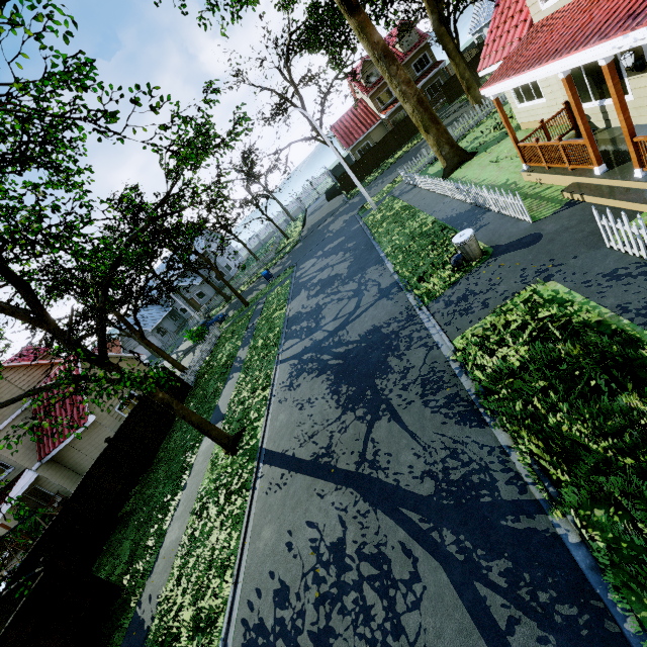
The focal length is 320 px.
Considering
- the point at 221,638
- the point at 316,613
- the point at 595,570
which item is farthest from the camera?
the point at 221,638

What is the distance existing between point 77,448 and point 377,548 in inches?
878

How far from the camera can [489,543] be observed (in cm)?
486

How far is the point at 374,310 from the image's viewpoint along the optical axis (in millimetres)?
12695

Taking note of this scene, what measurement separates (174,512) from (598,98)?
19028 millimetres

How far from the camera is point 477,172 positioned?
50.2 feet

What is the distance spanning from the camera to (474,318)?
849 cm

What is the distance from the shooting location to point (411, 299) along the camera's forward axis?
11453 millimetres

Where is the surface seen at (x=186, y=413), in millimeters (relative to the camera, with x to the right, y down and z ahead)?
(-4810, 3177, 11359)

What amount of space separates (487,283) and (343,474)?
6.44m

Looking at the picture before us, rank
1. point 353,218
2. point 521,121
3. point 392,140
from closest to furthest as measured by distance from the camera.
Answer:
point 521,121 < point 353,218 < point 392,140

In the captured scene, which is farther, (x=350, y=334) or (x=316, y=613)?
(x=350, y=334)

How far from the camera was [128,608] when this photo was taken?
9359mm

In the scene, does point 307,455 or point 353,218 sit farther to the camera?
point 353,218

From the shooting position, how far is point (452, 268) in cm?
1095

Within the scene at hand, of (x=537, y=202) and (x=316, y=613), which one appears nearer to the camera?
(x=316, y=613)

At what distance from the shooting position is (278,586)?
266 inches

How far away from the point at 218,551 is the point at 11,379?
73.3 ft

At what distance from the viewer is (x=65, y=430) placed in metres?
19.4

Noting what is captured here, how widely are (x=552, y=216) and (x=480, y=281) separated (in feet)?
8.80

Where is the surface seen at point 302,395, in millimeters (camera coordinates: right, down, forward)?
(-750, 2615, 11703)

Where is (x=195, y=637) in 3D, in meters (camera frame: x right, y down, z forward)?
(-2.84, 6.97, 7.19)

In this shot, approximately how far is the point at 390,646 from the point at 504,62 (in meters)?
14.4
